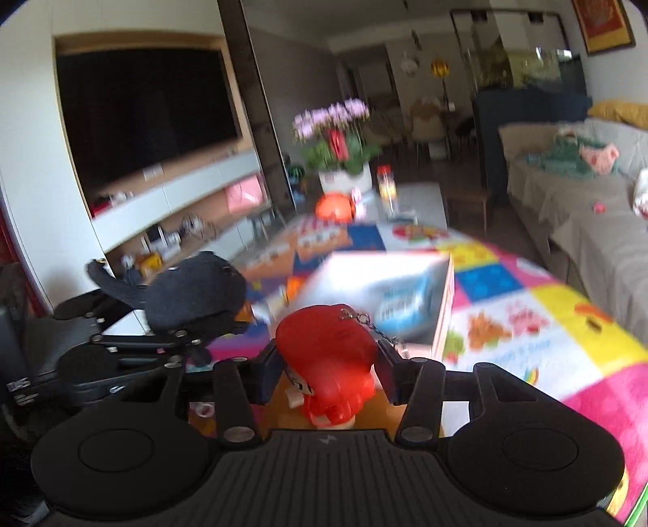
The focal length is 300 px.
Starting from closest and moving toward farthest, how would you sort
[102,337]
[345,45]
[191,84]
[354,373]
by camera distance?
[354,373], [102,337], [191,84], [345,45]

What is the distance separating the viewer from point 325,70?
15.150ft

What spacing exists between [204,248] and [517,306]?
2076mm

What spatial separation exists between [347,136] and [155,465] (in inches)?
58.62

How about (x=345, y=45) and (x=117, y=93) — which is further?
(x=345, y=45)

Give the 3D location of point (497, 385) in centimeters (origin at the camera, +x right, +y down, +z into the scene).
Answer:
(5.1, 3.3, 7.6)

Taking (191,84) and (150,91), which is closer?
(150,91)

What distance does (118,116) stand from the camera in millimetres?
1415

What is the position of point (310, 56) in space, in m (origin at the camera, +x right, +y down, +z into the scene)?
(-0.300, -3.616, 4.066)

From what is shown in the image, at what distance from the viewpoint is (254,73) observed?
2.553 metres

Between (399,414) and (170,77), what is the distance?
99.97 inches

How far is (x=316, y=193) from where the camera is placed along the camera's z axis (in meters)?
3.580

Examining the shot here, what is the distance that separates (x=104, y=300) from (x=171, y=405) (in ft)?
0.692

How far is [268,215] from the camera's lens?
2.710m

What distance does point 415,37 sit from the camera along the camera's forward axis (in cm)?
353.9

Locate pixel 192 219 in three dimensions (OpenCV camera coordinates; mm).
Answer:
(-1120, -453, 2299)

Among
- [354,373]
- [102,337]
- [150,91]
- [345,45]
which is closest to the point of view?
[354,373]

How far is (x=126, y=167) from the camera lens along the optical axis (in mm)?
1554

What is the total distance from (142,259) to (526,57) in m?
3.235

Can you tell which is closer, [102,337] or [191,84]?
[102,337]

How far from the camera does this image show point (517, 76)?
1.629 m

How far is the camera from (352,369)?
11.4cm

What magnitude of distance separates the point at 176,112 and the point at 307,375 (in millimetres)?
2441
